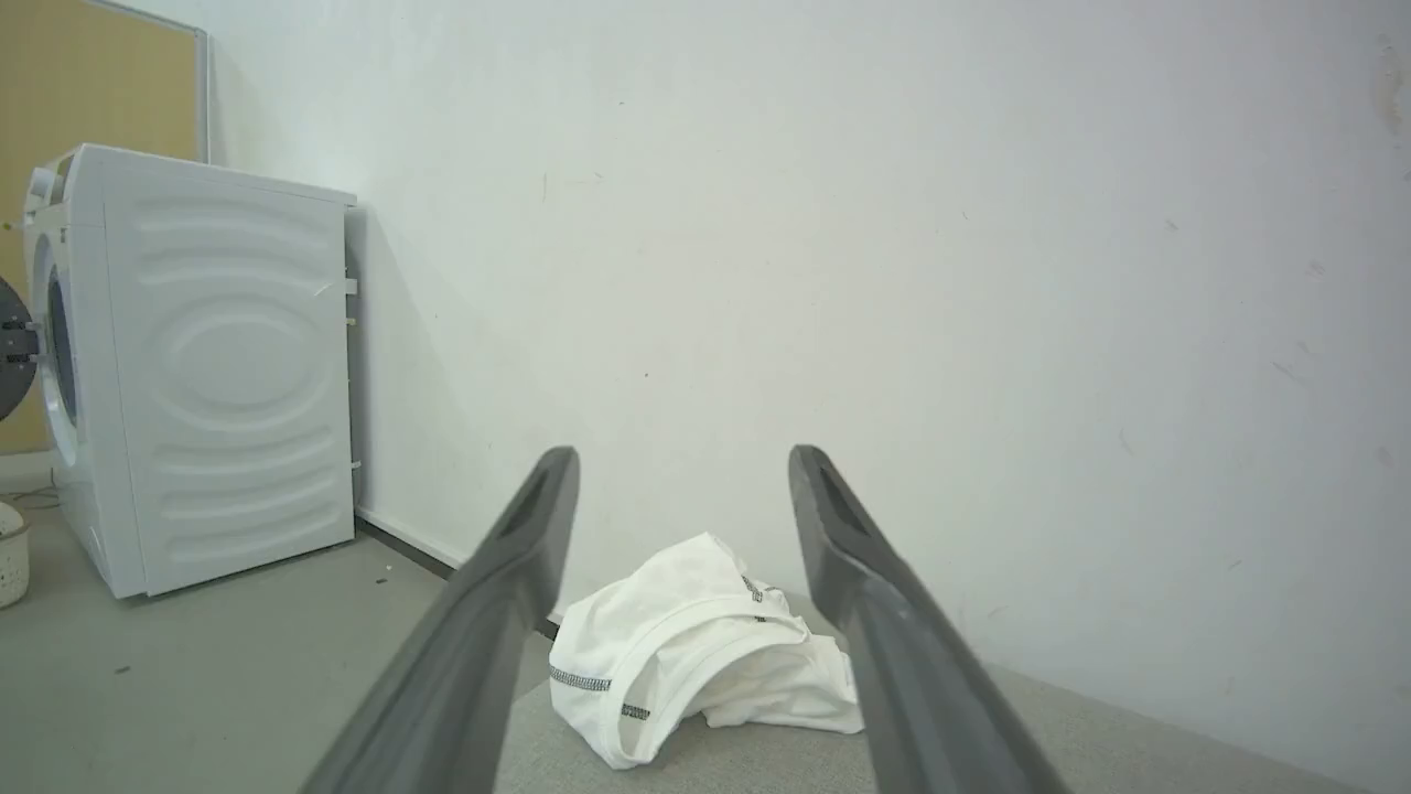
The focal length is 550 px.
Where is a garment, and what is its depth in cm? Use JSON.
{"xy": [695, 651], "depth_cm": 38.0}
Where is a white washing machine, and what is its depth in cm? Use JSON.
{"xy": [200, 376], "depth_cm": 109.0}
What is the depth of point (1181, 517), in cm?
53.4
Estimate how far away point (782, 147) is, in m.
0.73
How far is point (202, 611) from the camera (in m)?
1.12
